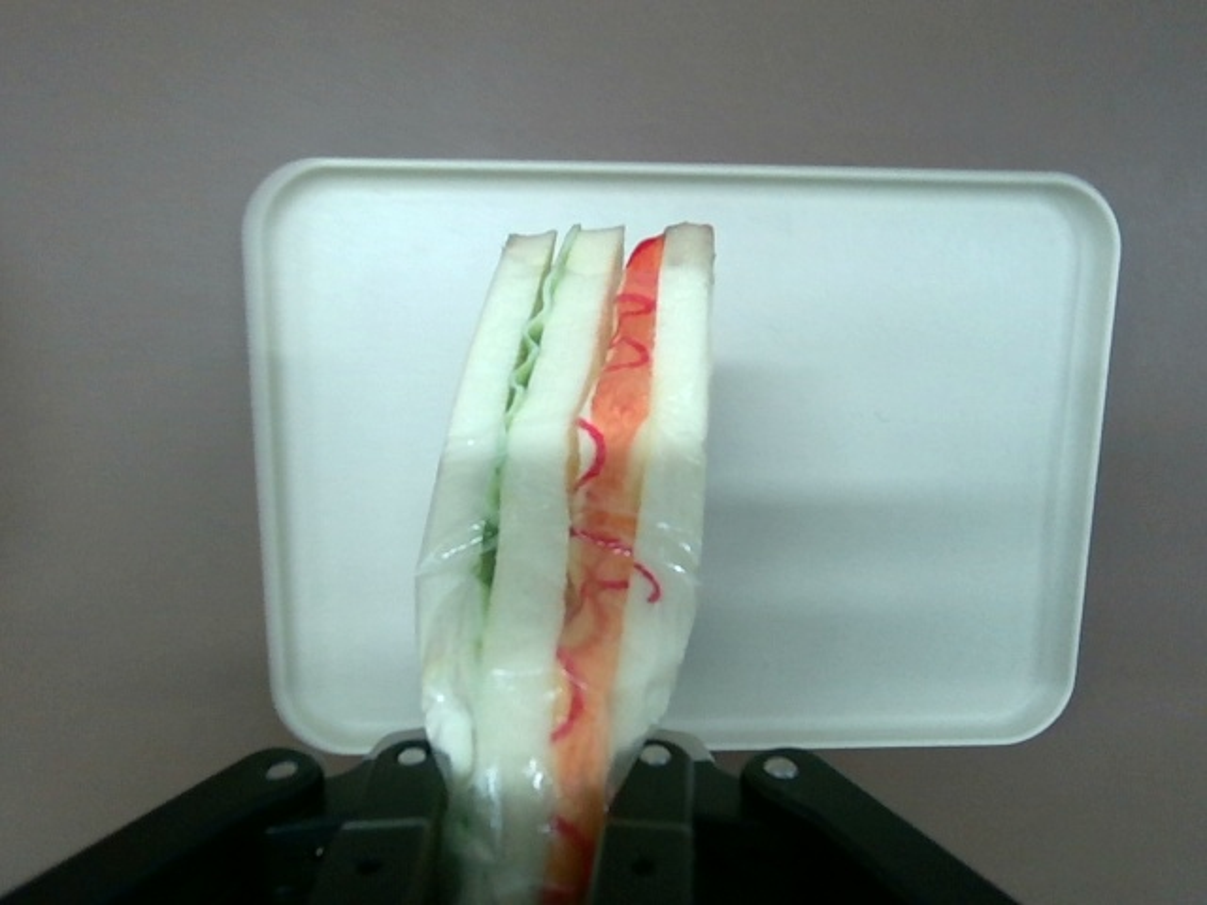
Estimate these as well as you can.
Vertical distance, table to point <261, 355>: 0.000 m
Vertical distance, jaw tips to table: 0.177 m
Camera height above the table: 0.332 m
